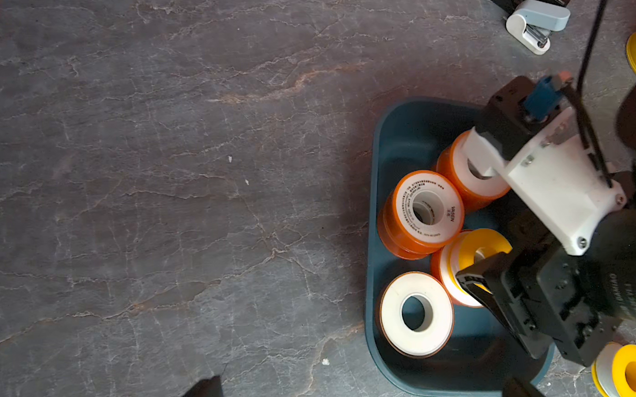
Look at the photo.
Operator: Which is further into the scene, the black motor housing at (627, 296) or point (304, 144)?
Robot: My answer is point (304, 144).
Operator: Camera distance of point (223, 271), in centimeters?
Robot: About 30.4 cm from the camera.
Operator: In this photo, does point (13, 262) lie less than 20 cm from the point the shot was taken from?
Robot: No
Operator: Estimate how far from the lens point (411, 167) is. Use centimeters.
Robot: 33.7 cm from the camera.
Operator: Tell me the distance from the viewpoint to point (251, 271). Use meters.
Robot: The camera is 0.304 m from point (251, 271).
